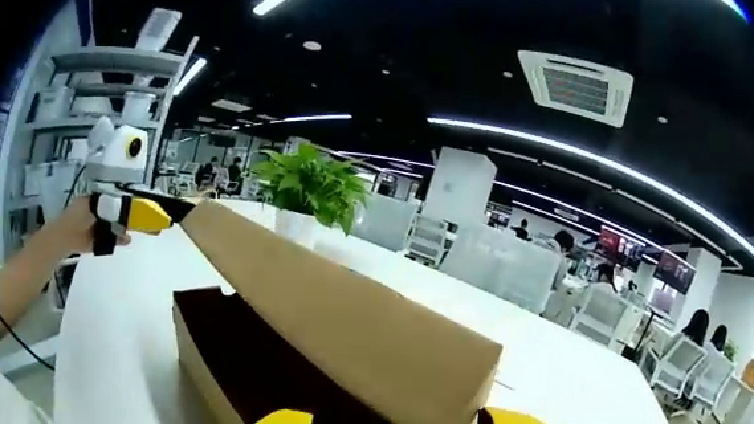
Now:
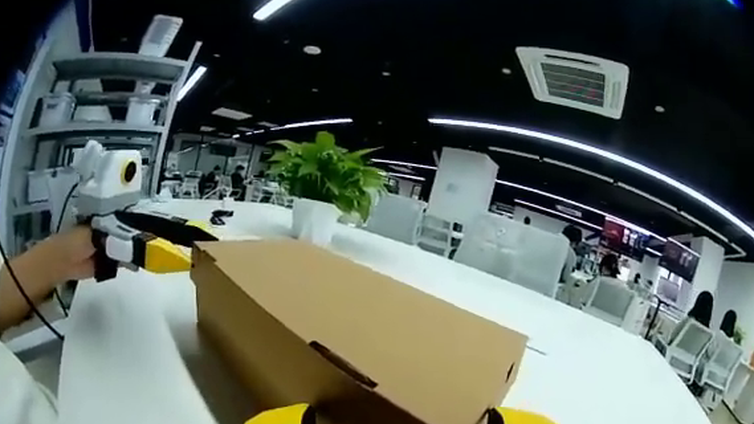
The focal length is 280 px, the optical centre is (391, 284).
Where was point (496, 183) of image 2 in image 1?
[494, 184]
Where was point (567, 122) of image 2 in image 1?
[568, 128]
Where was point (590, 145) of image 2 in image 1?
[590, 151]
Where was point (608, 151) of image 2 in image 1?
[608, 159]
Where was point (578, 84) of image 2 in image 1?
[580, 90]
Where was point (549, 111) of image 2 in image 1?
[550, 116]
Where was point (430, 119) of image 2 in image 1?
[429, 119]
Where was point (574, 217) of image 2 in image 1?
[572, 221]
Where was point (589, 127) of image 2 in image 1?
[589, 134]
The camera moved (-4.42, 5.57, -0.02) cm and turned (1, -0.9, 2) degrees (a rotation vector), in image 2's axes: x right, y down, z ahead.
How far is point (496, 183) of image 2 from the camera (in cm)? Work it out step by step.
Match in image 1: (494, 184)
Lens distortion: too large to triangulate
Depth by eye ~ 530.6 cm
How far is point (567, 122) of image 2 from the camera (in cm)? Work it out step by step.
Match in image 1: (568, 128)
Lens distortion: too large to triangulate
Depth by eye ~ 241.4 cm
